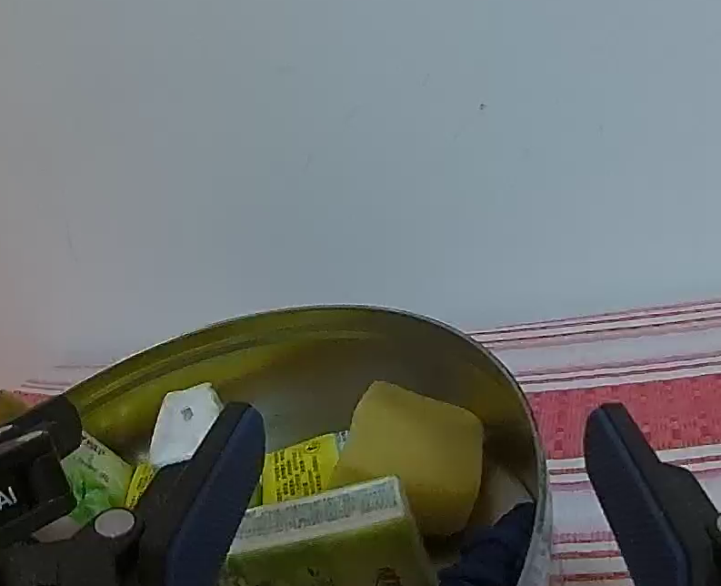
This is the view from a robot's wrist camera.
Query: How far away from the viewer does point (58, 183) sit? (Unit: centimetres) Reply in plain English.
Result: Point (58, 183) sits 44.2 centimetres from the camera.
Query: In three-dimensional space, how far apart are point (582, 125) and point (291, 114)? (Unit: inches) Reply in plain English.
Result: Point (582, 125) and point (291, 114) are 7.1 inches apart.
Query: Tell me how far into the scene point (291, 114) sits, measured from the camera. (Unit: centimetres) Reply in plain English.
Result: Relative to the camera, point (291, 114) sits at a depth of 34.9 centimetres.
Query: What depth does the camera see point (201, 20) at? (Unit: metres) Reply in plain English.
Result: The distance between the lens and point (201, 20) is 0.338 metres.
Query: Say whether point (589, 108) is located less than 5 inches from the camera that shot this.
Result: no
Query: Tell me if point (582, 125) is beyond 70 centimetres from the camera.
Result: no
